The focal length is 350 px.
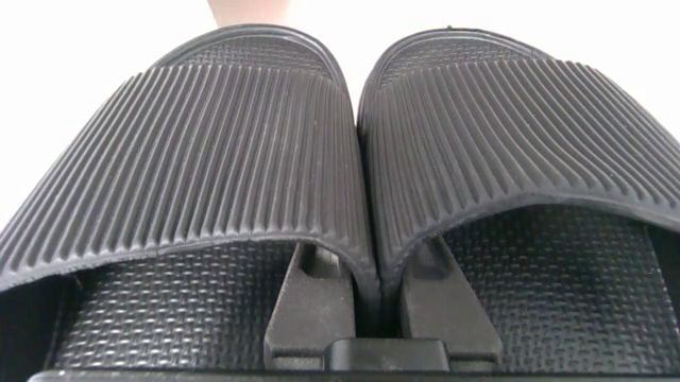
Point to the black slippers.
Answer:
(213,159)

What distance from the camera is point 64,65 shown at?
0.316m

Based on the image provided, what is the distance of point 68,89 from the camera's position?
13.78 inches

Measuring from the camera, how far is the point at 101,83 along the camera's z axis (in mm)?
340

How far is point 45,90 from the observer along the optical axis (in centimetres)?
35.2
